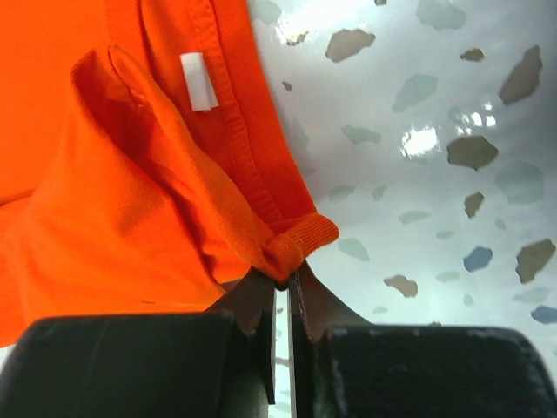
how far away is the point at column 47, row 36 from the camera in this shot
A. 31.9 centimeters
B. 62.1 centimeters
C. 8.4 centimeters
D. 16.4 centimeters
D. 16.4 centimeters

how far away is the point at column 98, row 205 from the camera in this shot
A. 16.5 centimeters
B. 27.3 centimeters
A. 16.5 centimeters

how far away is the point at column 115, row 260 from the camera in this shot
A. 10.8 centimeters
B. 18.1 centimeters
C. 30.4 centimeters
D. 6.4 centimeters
B. 18.1 centimeters

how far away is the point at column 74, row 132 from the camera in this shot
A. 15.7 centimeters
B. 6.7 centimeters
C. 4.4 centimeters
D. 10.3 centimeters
A. 15.7 centimeters

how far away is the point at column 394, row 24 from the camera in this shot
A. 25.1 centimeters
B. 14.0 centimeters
B. 14.0 centimeters

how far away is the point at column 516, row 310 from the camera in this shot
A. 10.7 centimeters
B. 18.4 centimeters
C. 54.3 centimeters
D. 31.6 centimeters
B. 18.4 centimeters

